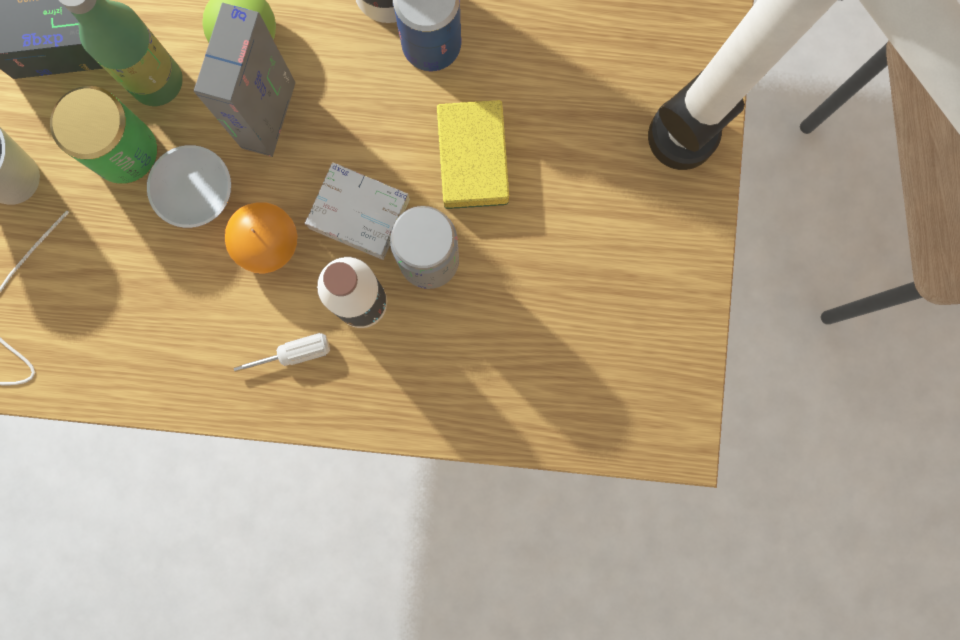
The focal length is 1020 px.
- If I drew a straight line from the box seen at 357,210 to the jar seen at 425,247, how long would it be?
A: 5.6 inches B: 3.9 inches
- A
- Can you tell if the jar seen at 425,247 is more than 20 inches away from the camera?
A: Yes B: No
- A
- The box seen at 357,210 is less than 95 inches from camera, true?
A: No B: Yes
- B
